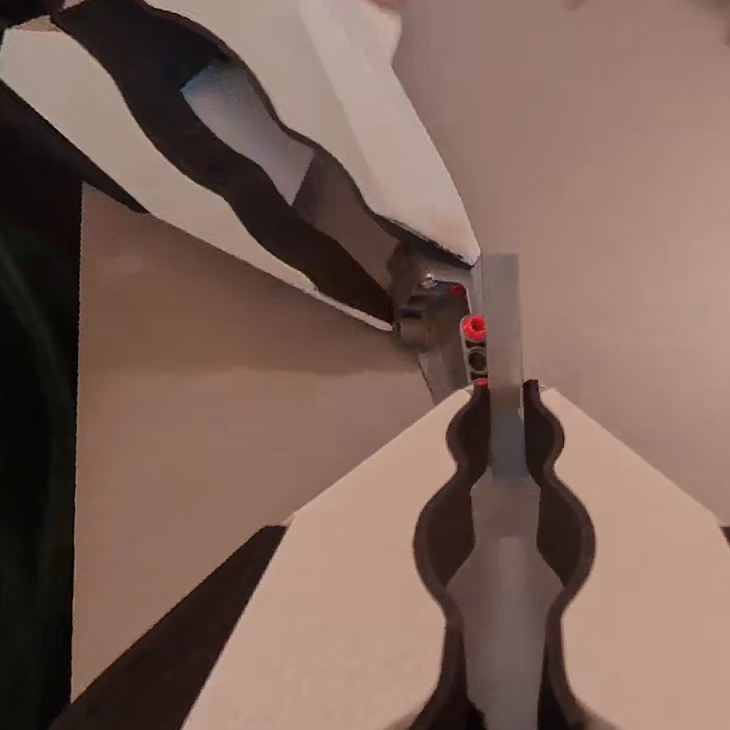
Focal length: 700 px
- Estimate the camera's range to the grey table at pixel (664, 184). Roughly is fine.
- 18 centimeters
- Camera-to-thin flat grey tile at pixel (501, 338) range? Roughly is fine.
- 15 centimeters
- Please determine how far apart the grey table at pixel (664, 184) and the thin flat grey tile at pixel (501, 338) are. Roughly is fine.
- 7 centimeters
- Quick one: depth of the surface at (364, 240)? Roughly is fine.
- 21 centimeters
